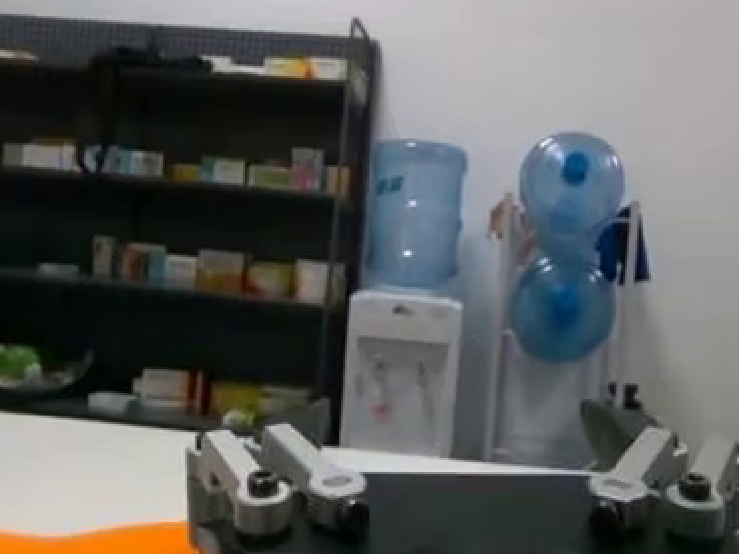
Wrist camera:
> Depth of point <361, 218> minus depth of point <126, 489>? Measure in feet.
4.7 ft
> how far between point <552, 92> and point <12, 2>
Measure in feet.
5.8 ft
> I'd like to know the distance between point <361, 218> and point <126, 489>. Measure in feet.
4.9 ft
> Please tell me the depth of point <122, 168> as seen from the camera. Measure in feet.
6.5 ft
> At what distance from the camera does point <656, 258> appear? Measure in feet.
6.3 ft
> Point <433, 421> — depth? Measure in feet.
5.6 ft
> Camera distance of point <552, 92>? Measure in feet.
6.4 ft
> What's the as-the-crow-flies distance from point <433, 421> to point <122, 168>? Measure in feet.
3.8 ft
